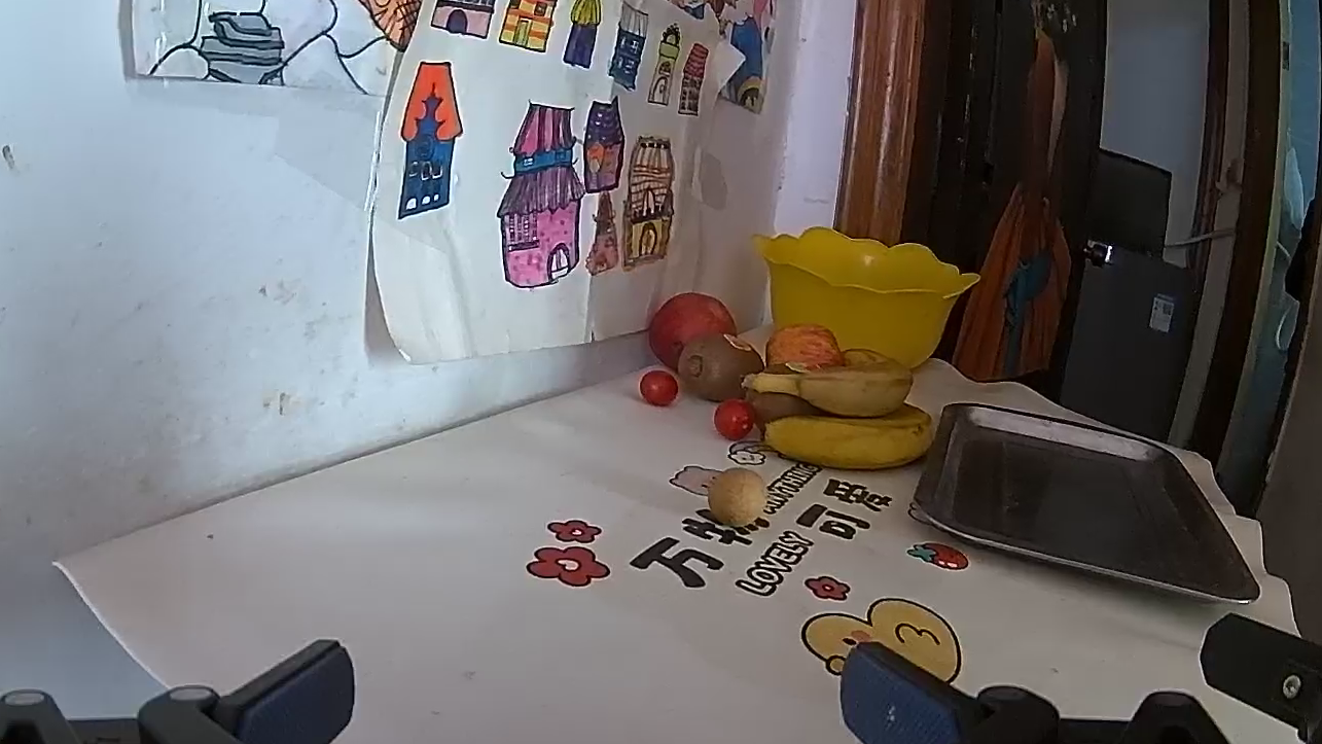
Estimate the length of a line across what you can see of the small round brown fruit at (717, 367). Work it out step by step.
True span: about 4.8 cm
Edge pixels: (704, 399), (731, 337)
Span in the image = sqrt((731 - 704)^2 + (399 - 337)^2) = 68 px
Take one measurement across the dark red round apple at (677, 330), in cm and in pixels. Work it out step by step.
True span: about 7.0 cm
Edge pixels: (650, 346), (723, 304)
Span in the image = sqrt((723 - 650)^2 + (346 - 304)^2) = 84 px
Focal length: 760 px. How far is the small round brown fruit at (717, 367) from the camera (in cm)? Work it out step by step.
Depth = focal length * true span / span in the image = 760 * 4.8 / 68 = 53.6 cm
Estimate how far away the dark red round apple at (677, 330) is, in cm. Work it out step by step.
Depth = focal length * true span / span in the image = 760 * 7.0 / 84 = 63.3 cm
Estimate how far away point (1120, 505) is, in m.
0.416
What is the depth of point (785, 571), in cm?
31.4
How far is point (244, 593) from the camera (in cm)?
24.4
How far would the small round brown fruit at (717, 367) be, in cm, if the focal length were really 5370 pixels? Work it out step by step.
Depth = focal length * true span / span in the image = 5370 * 4.8 / 68 = 379.1 cm
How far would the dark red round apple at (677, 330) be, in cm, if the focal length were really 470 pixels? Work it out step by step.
Depth = focal length * true span / span in the image = 470 * 7.0 / 84 = 39.2 cm
